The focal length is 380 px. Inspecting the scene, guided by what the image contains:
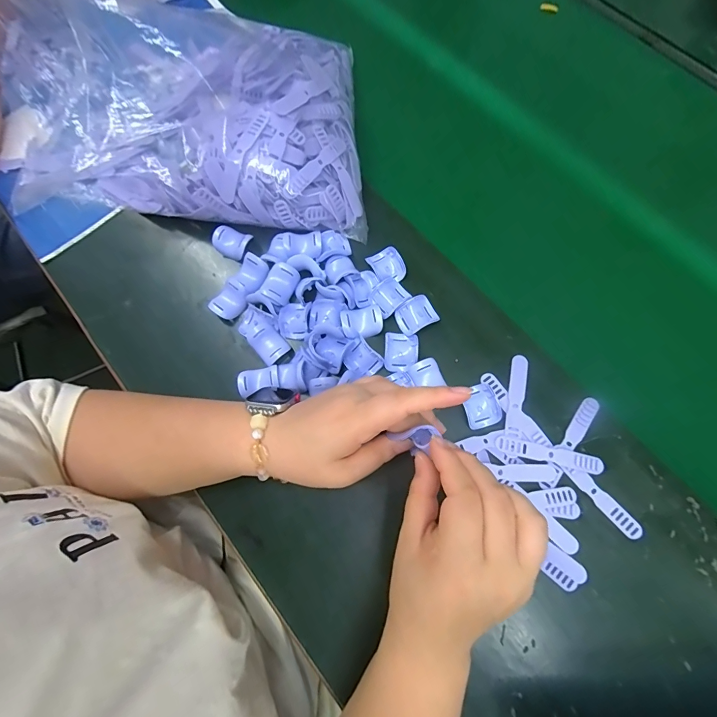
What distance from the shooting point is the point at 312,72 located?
1.323 ft

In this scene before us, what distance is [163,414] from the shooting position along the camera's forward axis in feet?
1.026

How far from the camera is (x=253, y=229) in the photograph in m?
0.406

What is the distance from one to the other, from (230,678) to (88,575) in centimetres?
10.1

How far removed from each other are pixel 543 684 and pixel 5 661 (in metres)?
0.347

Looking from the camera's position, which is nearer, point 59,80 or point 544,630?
point 544,630

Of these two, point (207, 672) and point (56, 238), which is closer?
point (207, 672)

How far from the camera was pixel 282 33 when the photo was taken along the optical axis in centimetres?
42.8

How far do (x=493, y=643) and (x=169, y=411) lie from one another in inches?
12.70

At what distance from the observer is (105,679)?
0.195m

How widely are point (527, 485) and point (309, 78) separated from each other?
1.465 ft

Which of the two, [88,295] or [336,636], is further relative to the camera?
[88,295]

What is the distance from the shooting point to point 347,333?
0.370m

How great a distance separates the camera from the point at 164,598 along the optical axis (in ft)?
0.772

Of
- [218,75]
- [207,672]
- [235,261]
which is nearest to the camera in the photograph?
[207,672]

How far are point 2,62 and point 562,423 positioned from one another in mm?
782

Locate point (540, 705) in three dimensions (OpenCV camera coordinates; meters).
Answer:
(0.140, 0.268, 0.293)

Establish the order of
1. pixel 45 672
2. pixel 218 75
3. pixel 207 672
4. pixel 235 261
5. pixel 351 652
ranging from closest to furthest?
1. pixel 45 672
2. pixel 207 672
3. pixel 351 652
4. pixel 235 261
5. pixel 218 75

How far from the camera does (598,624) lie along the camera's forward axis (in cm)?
30.3

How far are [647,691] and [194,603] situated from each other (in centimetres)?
34.1

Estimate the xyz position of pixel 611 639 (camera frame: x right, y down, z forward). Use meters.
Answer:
(0.199, 0.221, 0.300)

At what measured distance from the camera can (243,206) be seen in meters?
0.381

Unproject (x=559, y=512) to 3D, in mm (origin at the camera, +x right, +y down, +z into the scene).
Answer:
(170, 131, 322)
